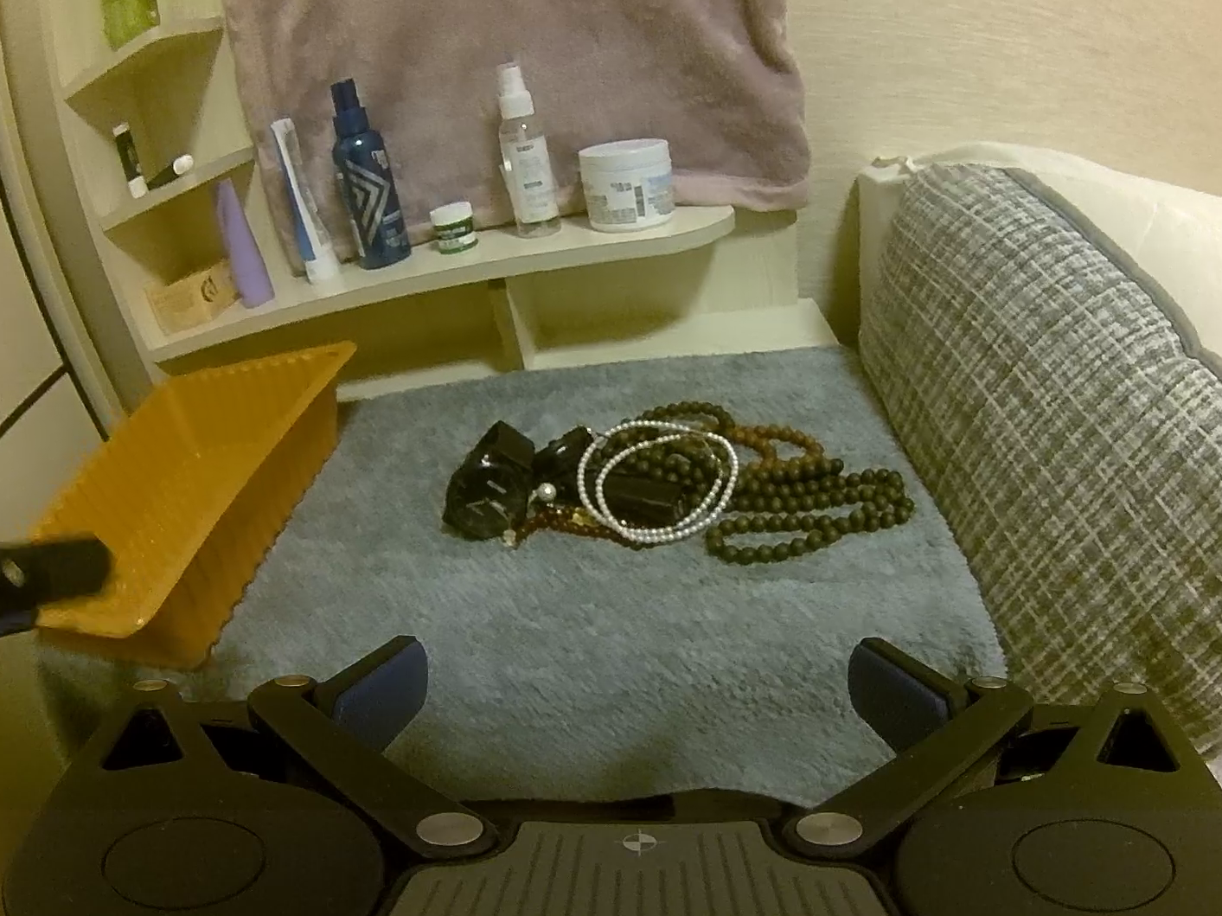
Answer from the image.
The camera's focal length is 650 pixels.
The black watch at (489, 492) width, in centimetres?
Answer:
That'd be about 4.2 centimetres.
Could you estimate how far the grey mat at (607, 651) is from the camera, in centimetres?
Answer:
Around 27.6 centimetres.
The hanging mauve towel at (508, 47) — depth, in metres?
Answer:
The hanging mauve towel at (508, 47) sits about 0.387 metres away.
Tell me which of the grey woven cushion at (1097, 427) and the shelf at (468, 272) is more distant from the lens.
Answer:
The shelf, I'd say.
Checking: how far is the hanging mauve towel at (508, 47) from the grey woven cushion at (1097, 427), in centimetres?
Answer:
They're about 44.7 centimetres apart.
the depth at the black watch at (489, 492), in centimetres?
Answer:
It's 33.1 centimetres away.
